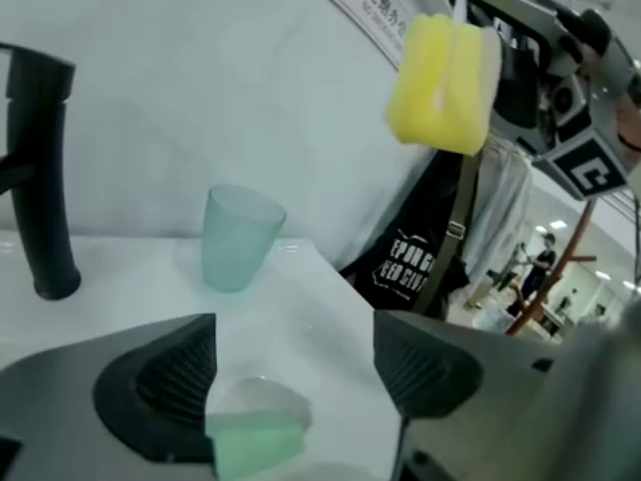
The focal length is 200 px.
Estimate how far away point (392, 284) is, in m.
0.40
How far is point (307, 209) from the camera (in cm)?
35.8
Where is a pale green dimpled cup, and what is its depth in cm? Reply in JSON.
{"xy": [242, 224], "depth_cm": 17.2}
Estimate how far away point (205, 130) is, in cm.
21.2
